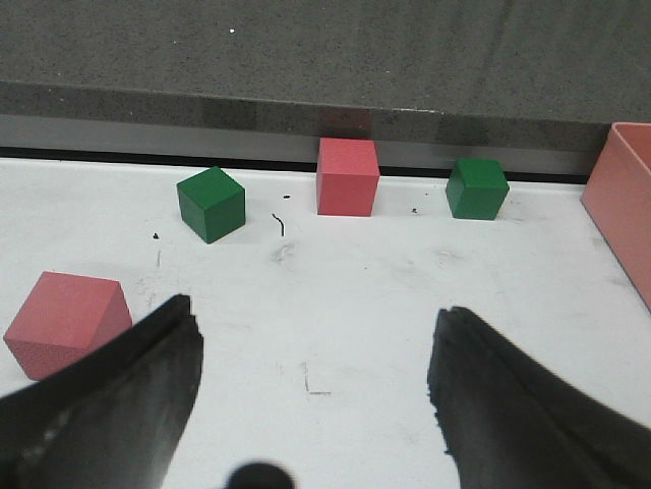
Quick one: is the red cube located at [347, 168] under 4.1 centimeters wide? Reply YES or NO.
NO.

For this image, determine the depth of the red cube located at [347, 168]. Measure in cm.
~51.2 centimeters.

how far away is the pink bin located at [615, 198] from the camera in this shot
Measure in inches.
~21.1 inches.

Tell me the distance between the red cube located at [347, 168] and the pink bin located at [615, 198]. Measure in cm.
~29.0 centimeters.

